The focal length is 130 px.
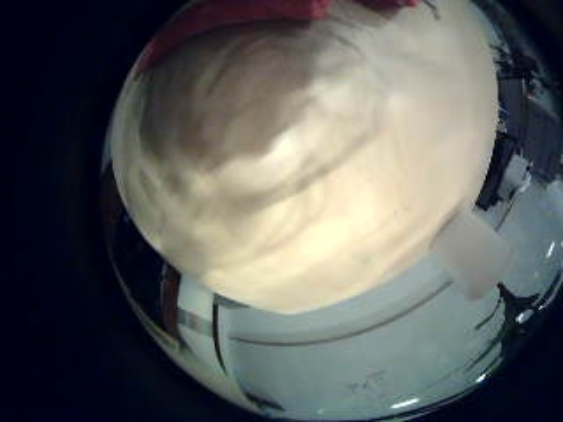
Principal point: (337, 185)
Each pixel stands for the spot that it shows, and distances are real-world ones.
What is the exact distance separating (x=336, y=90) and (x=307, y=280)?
270 millimetres

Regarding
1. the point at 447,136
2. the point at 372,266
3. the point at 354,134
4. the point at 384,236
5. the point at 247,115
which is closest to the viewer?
the point at 247,115

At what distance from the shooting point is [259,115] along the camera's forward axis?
72mm

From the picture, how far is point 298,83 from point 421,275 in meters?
0.984

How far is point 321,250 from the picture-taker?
0.531 feet

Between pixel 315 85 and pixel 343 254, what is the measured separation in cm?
20.1

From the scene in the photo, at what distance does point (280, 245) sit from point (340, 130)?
136mm

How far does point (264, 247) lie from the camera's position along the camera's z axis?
0.432 feet

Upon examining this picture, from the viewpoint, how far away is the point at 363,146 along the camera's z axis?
0.346 feet

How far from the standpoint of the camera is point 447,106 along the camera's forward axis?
0.106 meters

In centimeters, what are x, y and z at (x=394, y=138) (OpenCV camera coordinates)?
(5.1, -4.3, 10.9)

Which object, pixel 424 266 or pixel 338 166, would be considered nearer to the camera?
pixel 338 166

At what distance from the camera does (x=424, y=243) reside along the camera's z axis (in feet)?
0.933

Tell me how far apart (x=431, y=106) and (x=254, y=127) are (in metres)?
0.158

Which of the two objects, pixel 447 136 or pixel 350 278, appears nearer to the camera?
pixel 447 136

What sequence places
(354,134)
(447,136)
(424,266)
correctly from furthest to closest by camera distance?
1. (424,266)
2. (447,136)
3. (354,134)

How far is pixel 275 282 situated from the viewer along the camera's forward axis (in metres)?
0.181

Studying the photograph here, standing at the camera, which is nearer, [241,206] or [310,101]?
[310,101]

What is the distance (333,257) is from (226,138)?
0.624 feet

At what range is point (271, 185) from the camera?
99mm

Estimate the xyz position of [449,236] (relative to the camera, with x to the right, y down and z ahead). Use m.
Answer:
(0.279, 0.127, 0.254)

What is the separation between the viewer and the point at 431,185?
0.537ft

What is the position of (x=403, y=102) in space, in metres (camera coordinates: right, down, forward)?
(0.056, -0.071, 0.094)
